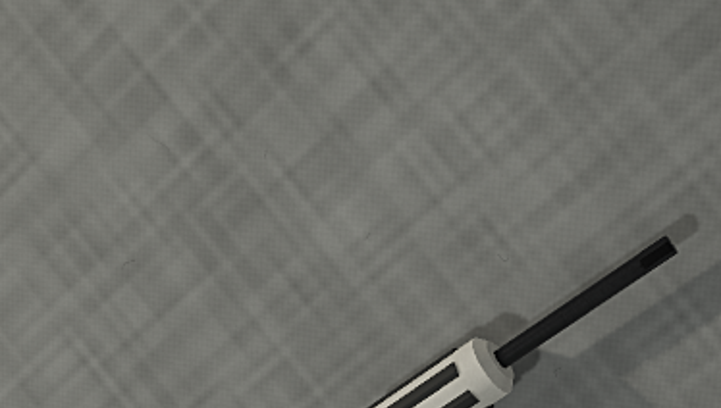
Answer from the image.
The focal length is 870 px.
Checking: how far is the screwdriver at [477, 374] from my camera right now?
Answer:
24.5 centimeters
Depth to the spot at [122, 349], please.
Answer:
30.8 centimeters
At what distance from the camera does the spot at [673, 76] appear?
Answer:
24.0 centimeters
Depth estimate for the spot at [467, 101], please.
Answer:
26.1 centimeters
